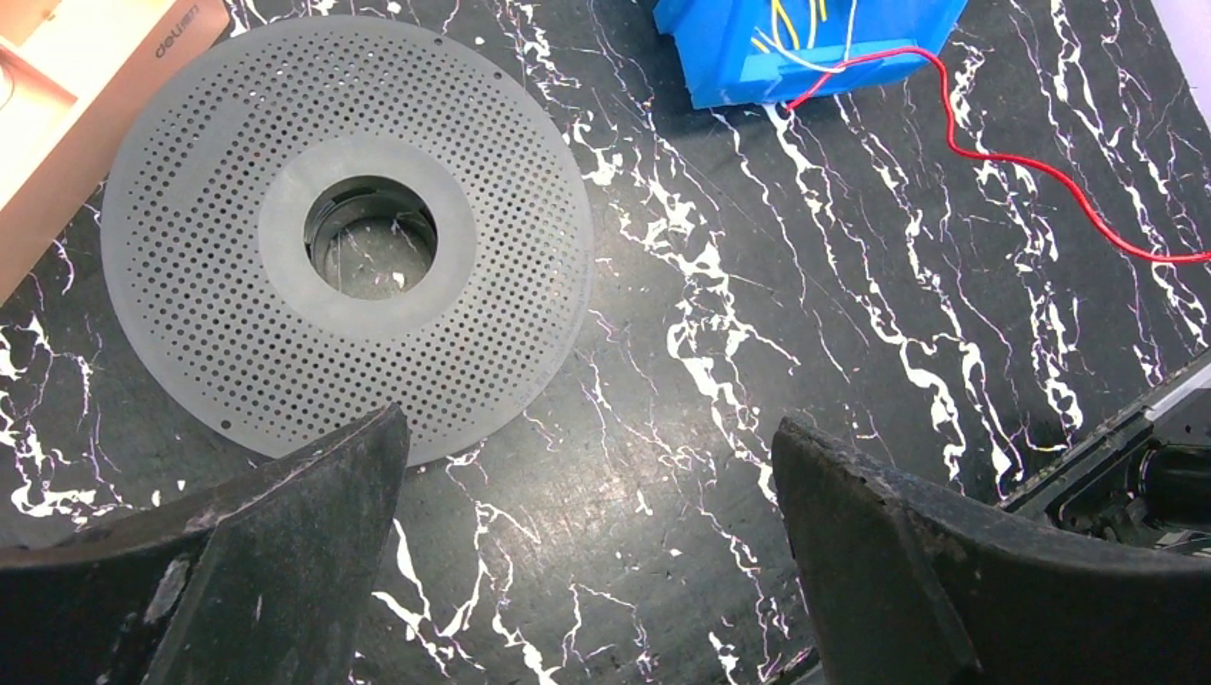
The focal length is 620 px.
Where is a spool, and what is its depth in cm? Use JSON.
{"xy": [471, 144], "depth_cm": 27.9}
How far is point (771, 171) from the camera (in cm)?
40.0
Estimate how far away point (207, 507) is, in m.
0.085
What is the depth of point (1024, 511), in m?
0.429
